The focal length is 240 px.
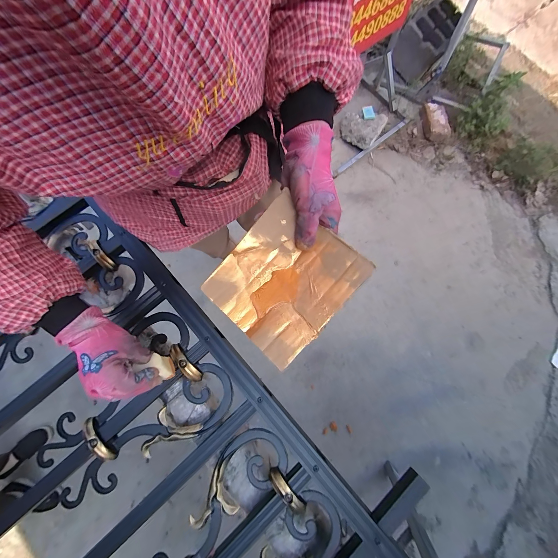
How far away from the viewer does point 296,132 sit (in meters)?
0.26

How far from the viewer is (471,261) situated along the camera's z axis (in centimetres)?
119.0

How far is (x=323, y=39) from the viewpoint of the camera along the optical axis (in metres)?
0.24

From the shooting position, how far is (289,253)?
0.29m

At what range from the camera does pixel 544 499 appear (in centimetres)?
101.2

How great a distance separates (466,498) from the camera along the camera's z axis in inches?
40.17

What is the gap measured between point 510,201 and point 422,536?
4.939ft

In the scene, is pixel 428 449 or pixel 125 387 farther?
pixel 428 449

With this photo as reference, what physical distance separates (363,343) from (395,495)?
30.78 inches

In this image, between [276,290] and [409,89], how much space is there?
1541 millimetres

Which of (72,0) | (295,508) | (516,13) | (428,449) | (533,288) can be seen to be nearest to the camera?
(72,0)

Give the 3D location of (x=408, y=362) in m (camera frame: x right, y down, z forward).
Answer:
(0.593, 0.384, 1.109)

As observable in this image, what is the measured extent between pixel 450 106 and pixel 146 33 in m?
1.74

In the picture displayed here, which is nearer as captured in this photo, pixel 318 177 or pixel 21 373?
pixel 318 177

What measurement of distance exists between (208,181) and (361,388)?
3.539 feet

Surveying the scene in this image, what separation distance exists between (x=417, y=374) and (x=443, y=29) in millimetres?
1647

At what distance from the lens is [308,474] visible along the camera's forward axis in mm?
383

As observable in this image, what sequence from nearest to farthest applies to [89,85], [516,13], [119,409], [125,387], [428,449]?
[89,85], [125,387], [119,409], [428,449], [516,13]

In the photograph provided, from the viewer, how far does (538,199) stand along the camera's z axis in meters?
1.27

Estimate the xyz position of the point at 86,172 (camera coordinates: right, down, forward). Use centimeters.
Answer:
(-16.8, -9.3, 21.1)

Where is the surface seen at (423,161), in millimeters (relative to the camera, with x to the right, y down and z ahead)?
(762, -619, 1269)

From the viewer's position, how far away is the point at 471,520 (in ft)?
3.29

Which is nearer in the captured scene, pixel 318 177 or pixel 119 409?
pixel 318 177
